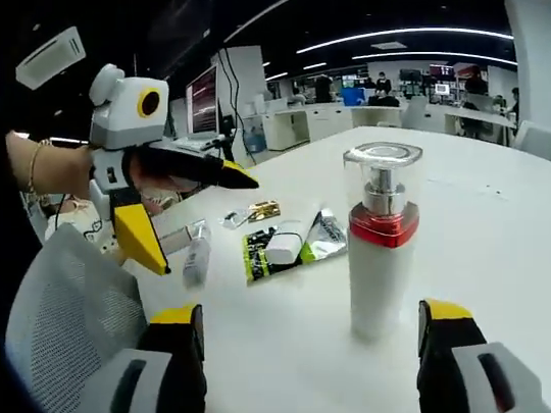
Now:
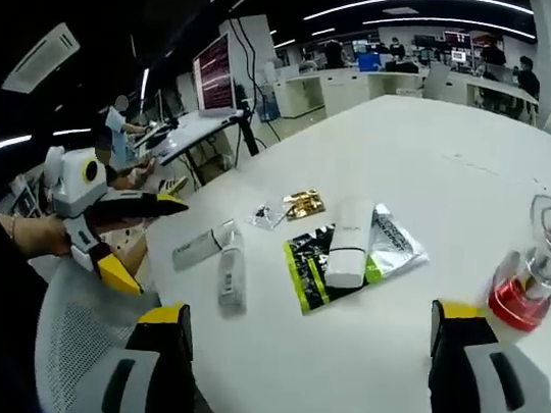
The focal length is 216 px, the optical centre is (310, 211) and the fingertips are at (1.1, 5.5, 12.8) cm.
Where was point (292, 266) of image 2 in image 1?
[245, 253]
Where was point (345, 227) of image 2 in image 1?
[289, 220]
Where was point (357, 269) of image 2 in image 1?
[290, 247]
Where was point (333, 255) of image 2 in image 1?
[274, 238]
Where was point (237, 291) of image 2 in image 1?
[199, 268]
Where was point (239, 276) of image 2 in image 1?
[202, 258]
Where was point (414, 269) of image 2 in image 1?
[344, 255]
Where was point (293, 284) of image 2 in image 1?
[244, 265]
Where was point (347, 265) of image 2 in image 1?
[282, 243]
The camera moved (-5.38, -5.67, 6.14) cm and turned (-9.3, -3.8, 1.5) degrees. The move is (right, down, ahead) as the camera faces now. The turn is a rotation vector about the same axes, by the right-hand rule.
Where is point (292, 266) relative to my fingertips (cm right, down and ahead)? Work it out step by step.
In image 1: (245, 253)
Lens distortion: small
Corrected for the turn = (245, 253) rotated by (9.3, 3.8, -1.5) degrees = (262, 218)
Disparity in y = 218 - 266 = -48 px
Pixels from centre = 218 - 211 = 7 px
Depth = (focal length · move down - pixels from centre · move ahead) / disparity = (216 · (-5.67) - 7 · 6.14) / (-48) = (-1224.72 - 42.98) / (-48) = -1267.7 / (-48) = 26.4 cm
Right of the camera ≈ -2.2 cm
Down from the camera ≈ 7.0 cm
From the fingertips = (right, down, depth) - fingertips = (-2.2, 7.0, 26.4) - (1.1, 5.5, 12.8) = (-3.3, 1.5, 13.6) cm
If I closed now, would that point be between the fingertips? no
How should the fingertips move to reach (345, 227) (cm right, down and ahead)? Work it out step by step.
In image 1: (289, 220)
Lens distortion: small
Corrected for the turn = (289, 220) rotated by (9.3, 3.8, -1.5) degrees = (303, 185)
Disparity in x = 303 - 345 = -42 px
Pixels from centre = 303 - 310 = -7 px
Depth = (focal length · move right - pixels from centre · move ahead) / disparity = (216 · (-5.38) - (-7) · 6.14) / (-42) = (-1162.08 - (-42.98)) / (-42) = -1119.1 / (-42) = 26.6 cm
Right of the camera = (x - centre x) · depth / focal length = (345 - 310) · 26.6 / 216 = 4.3 cm
Down from the camera = (y - centre y) · depth / focal length = (227 - 211) · 26.6 / 216 = 2.0 cm
From the fingertips = (right, down, depth) - fingertips = (4.3, 2.0, 26.6) - (1.1, 5.5, 12.8) = (3.2, -3.5, 13.8) cm
If I closed now, would that point be between the fingertips? no
